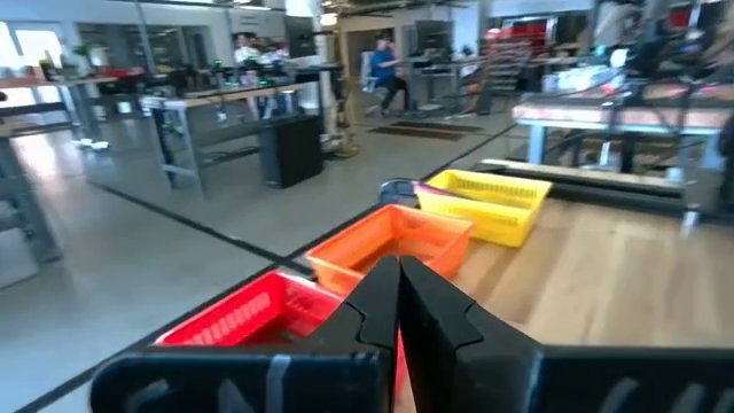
1. i need the depth for the spot at 408,155
Use feet. Round it.
14
2. How far from the camera would you say the spot at 255,241 is? Use feet. Round it.
8
3. What depth would a depth sensor at the camera report for the spot at 96,70? Use feet. Round it.
14
4. Report the depth value at the spot at 227,282. Use feet. Round it.
7
5. How far is the spot at 538,52 from where the picture was taken? Use feet. Round it.
15
6. Find the distance between the spot at 373,32 and the camera. Use feet. Round it.
16
